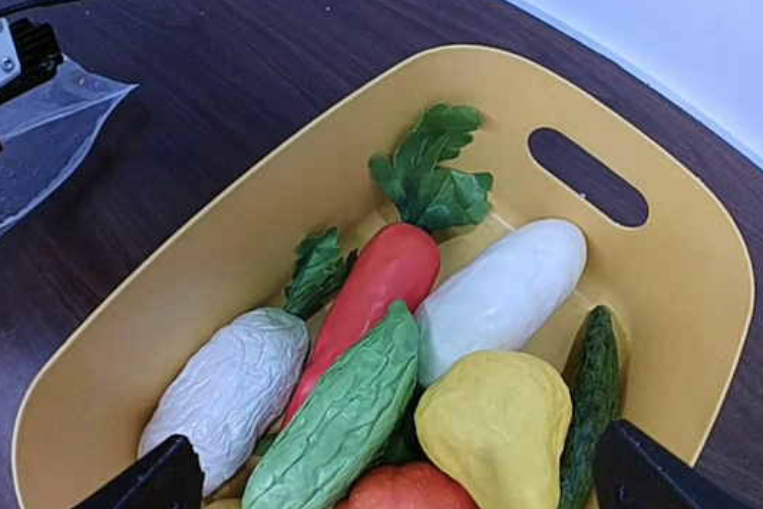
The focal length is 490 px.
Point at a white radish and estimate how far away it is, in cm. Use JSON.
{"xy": [492, 303], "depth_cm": 23.3}
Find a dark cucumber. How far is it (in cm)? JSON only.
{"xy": [594, 395], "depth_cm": 22.2}
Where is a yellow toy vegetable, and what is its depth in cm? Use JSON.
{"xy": [492, 423], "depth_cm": 17.7}
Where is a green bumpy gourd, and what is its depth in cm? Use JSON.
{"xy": [349, 416], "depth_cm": 19.3}
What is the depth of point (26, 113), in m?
0.315
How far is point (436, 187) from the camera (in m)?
0.299
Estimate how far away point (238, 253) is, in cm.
21.7
